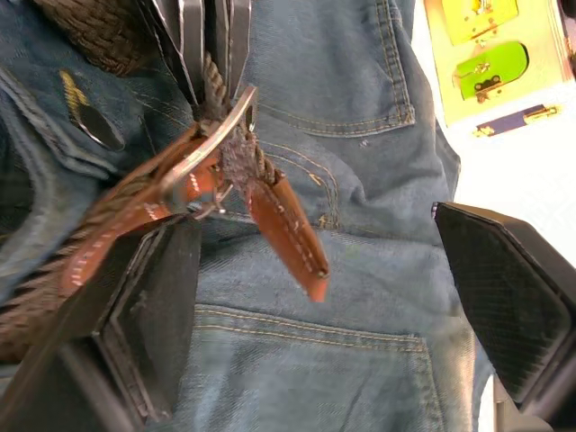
- the surface at (106, 17)-to-surface at (367, 166) depth gap (centimetres): 12.9
- the surface at (541, 322)-to-buckle seen at (220, 135) depth gap (centimetres): 4.5
- the surface at (491, 245)-to-surface at (447, 118) depth gap (centimetres): 34.9
- the surface at (118, 44)-to-surface at (321, 114) depth gap (centimetres): 11.6
- 3D dist the buckle seen at (220, 135) to the surface at (118, 44) (centimetres): 6.0
- d(the surface at (447, 118), the surface at (106, 17)) (centimetres): 39.9
- d(the surface at (541, 322), the surface at (321, 114)) (centimetres): 20.3
